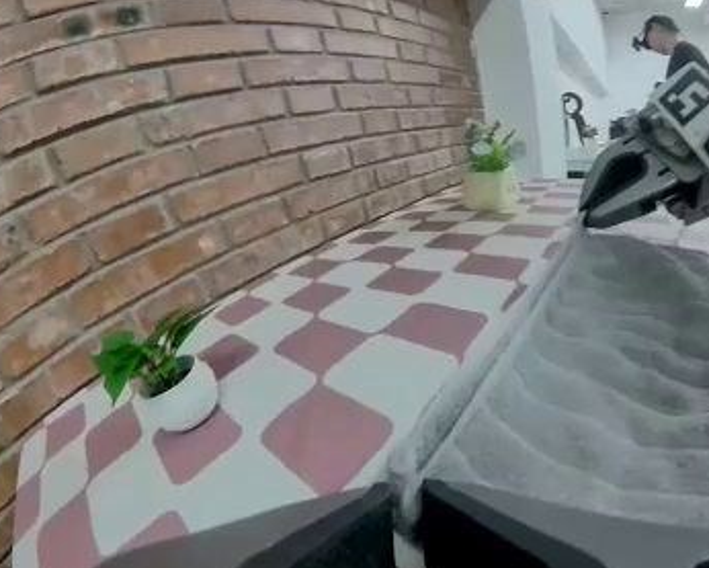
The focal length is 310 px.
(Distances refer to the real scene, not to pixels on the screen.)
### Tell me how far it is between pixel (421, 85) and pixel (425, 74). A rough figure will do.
The actual distance between pixel (421, 85) and pixel (425, 74) is close to 4 centimetres.

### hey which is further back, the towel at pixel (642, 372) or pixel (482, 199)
Of the towel at pixel (642, 372) and pixel (482, 199), the one sitting further away is pixel (482, 199).

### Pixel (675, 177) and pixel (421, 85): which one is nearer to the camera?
Pixel (675, 177) and pixel (421, 85) differ in depth, and the closer of them is pixel (675, 177).

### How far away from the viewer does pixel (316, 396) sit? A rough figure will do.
From the lens, pixel (316, 396) is about 22 centimetres away.

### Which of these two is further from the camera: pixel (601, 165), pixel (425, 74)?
Out of pixel (601, 165) and pixel (425, 74), the one further from the camera is pixel (425, 74).

